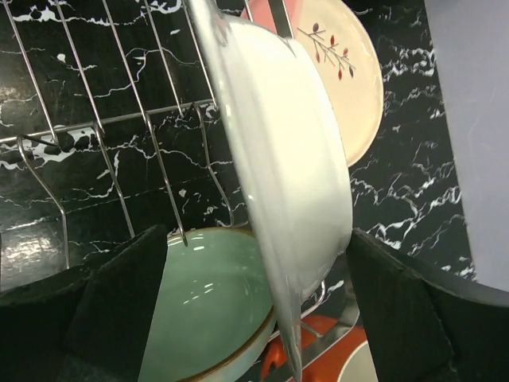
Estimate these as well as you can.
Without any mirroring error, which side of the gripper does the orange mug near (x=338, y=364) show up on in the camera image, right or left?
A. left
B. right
B

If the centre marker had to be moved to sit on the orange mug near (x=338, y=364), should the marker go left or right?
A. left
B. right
B

